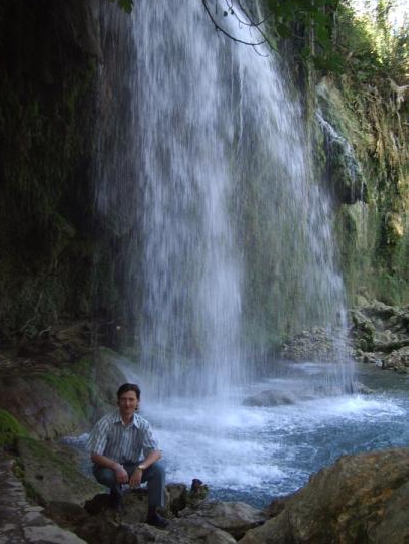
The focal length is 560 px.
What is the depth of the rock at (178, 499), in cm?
460.2
